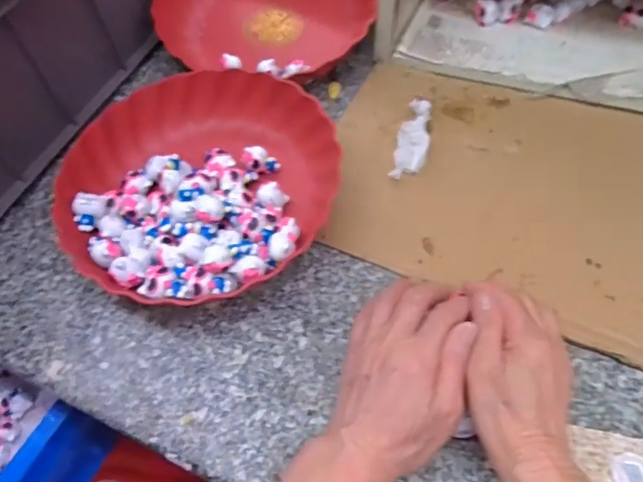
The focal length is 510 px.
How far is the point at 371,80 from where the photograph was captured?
557mm

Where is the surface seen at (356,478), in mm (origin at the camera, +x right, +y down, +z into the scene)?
(21, 143, 309)

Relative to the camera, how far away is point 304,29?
590mm

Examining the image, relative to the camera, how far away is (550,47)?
0.555 metres

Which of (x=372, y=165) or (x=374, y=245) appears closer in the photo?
(x=374, y=245)

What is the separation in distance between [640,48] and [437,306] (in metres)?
0.388

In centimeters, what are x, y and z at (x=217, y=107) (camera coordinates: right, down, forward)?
(-10.3, -13.3, 51.4)

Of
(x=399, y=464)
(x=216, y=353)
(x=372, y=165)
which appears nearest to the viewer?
(x=399, y=464)

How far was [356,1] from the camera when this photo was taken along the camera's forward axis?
0.589 metres

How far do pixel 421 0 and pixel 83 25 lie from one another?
1.226ft

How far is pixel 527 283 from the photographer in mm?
405

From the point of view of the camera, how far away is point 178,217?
16.33 inches

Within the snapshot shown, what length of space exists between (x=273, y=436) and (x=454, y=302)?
0.530 feet

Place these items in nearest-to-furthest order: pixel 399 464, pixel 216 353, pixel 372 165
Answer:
pixel 399 464 → pixel 216 353 → pixel 372 165

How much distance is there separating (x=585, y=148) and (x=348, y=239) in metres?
0.246

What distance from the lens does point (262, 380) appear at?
1.284 feet

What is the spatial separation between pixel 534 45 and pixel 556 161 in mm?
156

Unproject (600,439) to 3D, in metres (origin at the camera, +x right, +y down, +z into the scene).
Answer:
(0.189, 0.134, 0.348)

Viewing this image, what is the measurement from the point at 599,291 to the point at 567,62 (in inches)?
10.39

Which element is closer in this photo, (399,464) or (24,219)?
(399,464)

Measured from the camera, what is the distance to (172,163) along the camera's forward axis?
0.448 meters

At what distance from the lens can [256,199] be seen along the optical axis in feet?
1.476

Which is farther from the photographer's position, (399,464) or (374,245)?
(374,245)
